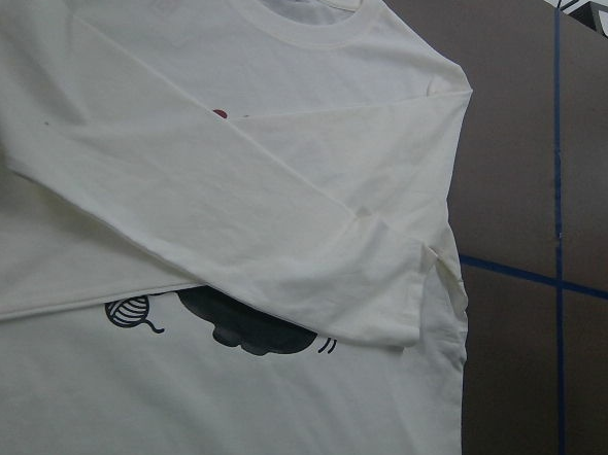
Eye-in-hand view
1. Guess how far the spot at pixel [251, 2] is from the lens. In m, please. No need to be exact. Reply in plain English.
From the viewpoint of this photo, the spot at pixel [251, 2] is 0.46 meters away.
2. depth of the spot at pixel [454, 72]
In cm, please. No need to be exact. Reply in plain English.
Seen from the camera, the spot at pixel [454, 72] lies at a depth of 56 centimeters.
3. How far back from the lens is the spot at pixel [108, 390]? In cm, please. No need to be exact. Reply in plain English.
The camera is separated from the spot at pixel [108, 390] by 35 centimeters.
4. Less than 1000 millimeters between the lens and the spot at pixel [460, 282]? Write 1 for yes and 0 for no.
1
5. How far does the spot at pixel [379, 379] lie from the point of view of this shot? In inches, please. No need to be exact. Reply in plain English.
In camera coordinates, the spot at pixel [379, 379] has a depth of 17 inches.
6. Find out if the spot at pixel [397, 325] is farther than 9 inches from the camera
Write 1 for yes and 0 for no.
1
